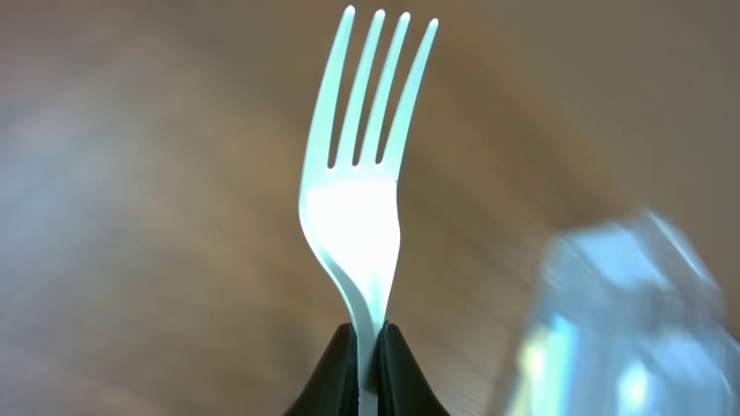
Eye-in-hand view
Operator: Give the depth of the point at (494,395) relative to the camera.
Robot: 11.2in
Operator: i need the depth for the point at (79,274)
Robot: 6.7in
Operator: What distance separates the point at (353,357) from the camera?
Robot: 2.9in
